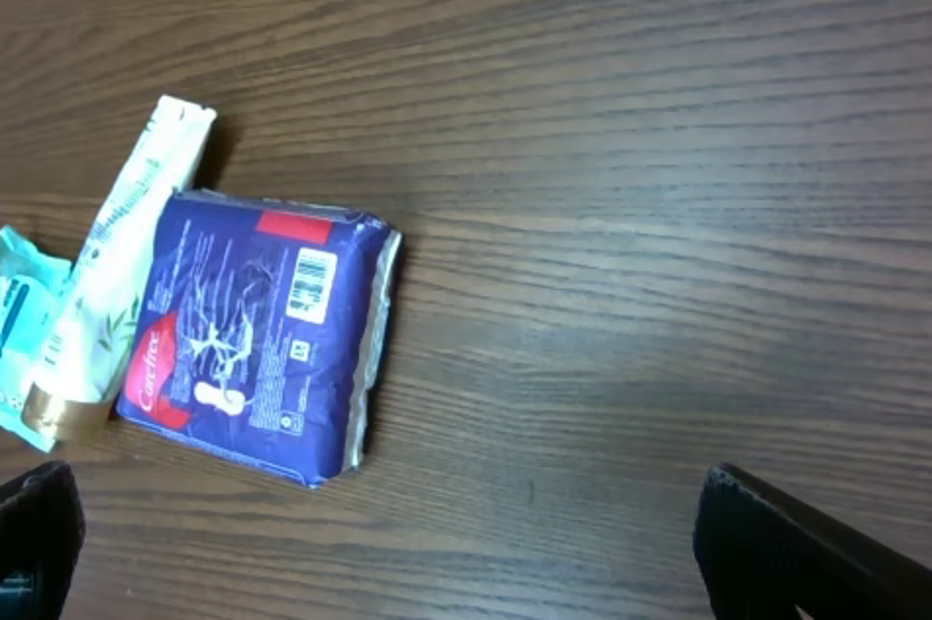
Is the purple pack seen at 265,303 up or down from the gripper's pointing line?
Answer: To aim directly at the purple pack seen at 265,303, the end effector must shift, in its own frame, down.
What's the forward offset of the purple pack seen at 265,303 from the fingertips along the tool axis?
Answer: Along the tool axis, the purple pack seen at 265,303 sits beyond the tool tip by 8 inches.
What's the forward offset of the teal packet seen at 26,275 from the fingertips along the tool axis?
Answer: Along the tool axis, the teal packet seen at 26,275 sits beyond the tool tip by 11 inches.
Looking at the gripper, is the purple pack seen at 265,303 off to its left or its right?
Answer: To center on the purple pack seen at 265,303, the arm must translate left.
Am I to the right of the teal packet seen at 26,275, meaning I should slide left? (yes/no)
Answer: Yes.
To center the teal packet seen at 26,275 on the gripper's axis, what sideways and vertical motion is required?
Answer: In gripper coordinates, pointing the fingers straight at the teal packet seen at 26,275 calls for a shift of 9 inches to the left and 4 inches down.
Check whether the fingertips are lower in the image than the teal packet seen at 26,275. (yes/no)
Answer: Yes.
